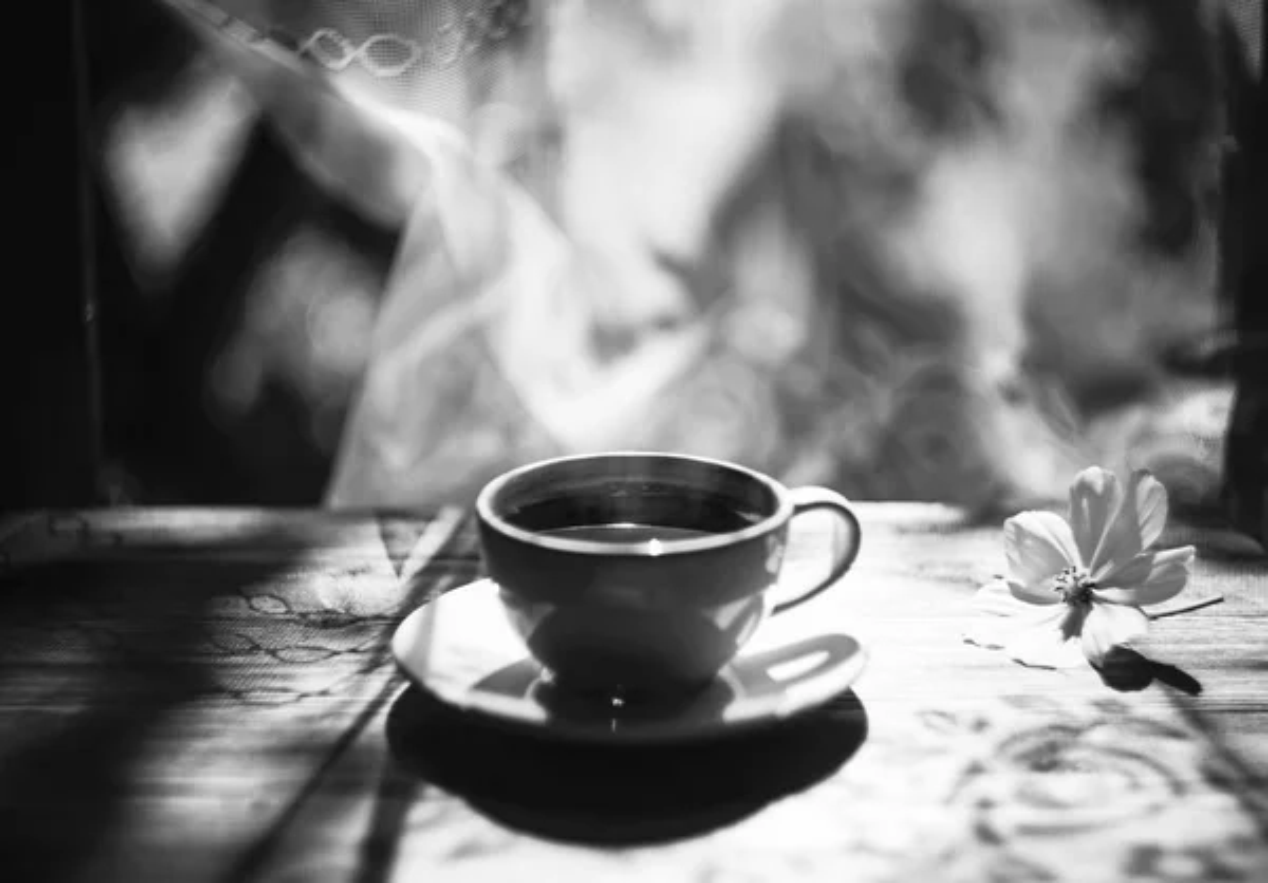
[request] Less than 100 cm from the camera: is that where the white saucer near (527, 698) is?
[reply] Yes.
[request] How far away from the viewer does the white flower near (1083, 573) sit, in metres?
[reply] About 0.666 m.
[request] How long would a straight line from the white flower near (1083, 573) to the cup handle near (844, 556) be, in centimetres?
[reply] About 10.0 cm.
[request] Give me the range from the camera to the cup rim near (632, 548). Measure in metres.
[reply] About 0.560 m.
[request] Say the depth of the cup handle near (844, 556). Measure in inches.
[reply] About 24.2 in.
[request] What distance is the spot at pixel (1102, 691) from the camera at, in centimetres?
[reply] About 61.5 cm.
